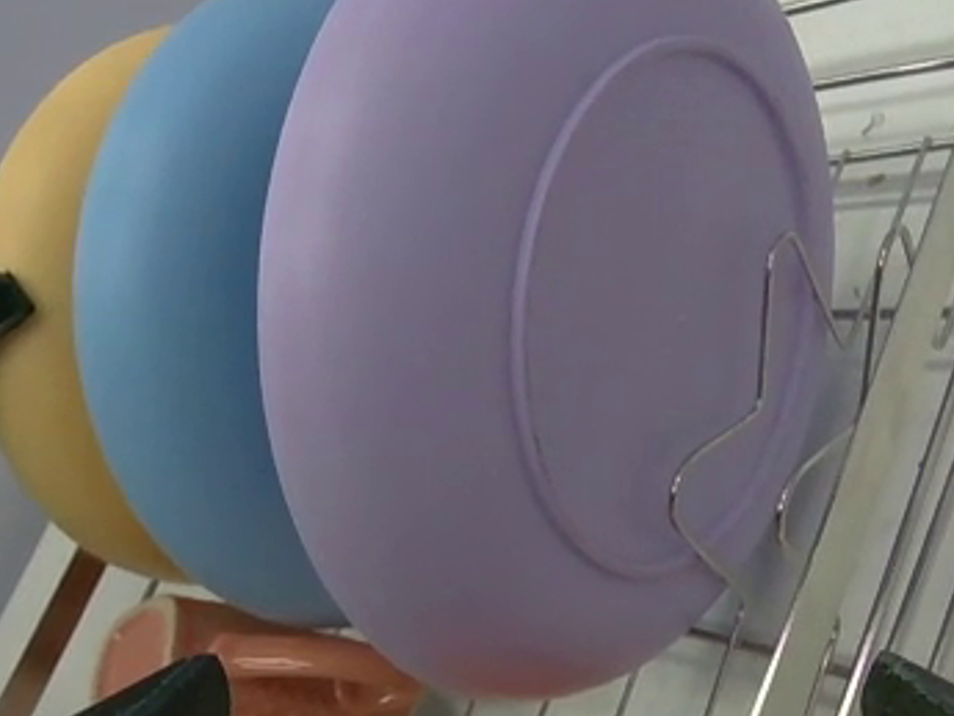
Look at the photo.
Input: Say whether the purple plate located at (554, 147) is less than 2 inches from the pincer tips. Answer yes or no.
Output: No.
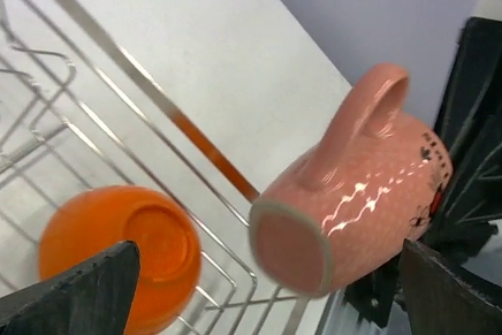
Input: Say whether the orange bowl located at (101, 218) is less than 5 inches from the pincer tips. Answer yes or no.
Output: No.
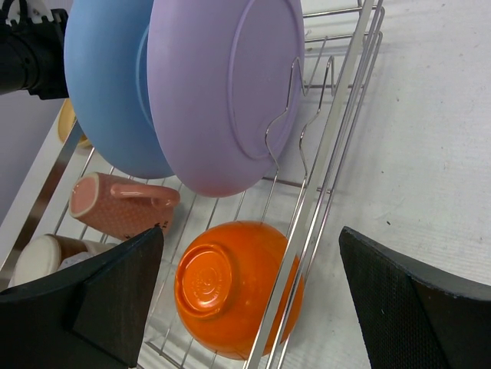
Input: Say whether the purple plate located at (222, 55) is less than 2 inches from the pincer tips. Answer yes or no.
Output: No.
